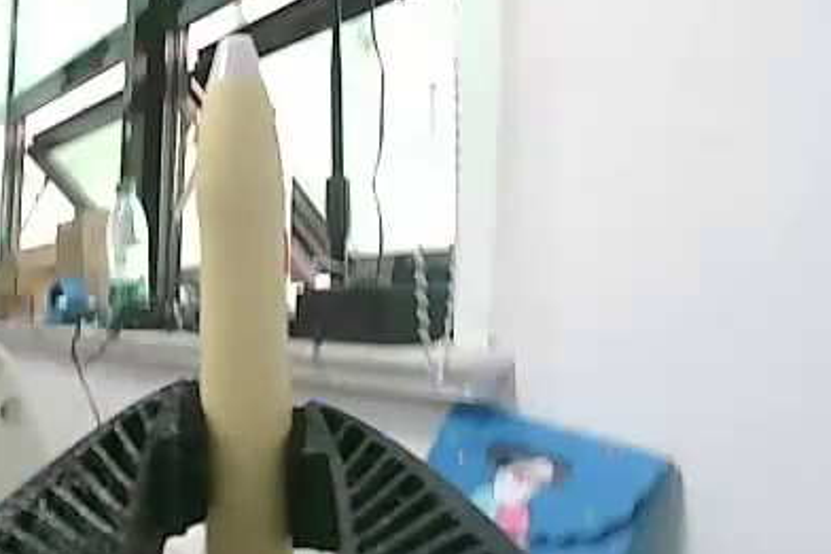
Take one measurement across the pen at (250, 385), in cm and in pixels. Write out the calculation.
Actual size: about 1.2 cm
Opposite edges: (200, 387), (289, 384)
Size in pixels = sqrt((289 - 200)^2 + (387 - 384)^2) = 89 px
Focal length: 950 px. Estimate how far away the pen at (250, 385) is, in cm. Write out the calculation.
Distance from the camera = focal length * actual size / size in pixels = 950 * 1.2 / 89 = 12.8 cm
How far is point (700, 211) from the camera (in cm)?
56.2
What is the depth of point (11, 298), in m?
1.732
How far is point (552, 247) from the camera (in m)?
0.653
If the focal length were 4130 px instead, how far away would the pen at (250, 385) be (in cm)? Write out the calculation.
Distance from the camera = focal length * actual size / size in pixels = 4130 * 1.2 / 89 = 55.7 cm
